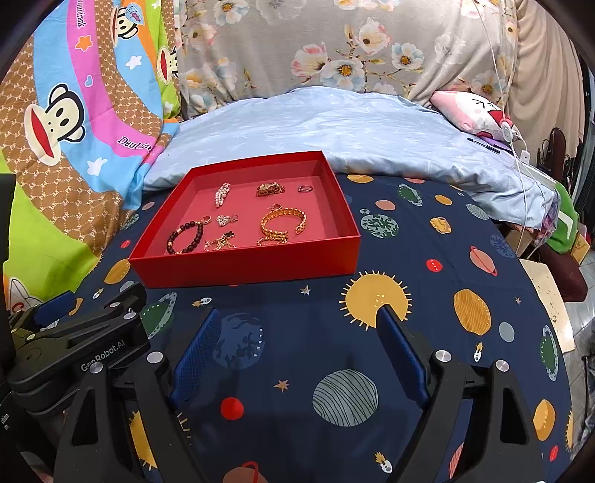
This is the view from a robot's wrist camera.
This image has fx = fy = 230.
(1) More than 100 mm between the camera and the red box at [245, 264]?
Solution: yes
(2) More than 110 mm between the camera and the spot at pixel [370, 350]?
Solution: yes
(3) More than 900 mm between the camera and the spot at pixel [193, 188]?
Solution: no
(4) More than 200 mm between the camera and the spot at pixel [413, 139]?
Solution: yes
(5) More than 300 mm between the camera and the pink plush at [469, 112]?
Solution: yes
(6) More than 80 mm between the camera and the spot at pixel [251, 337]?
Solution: yes
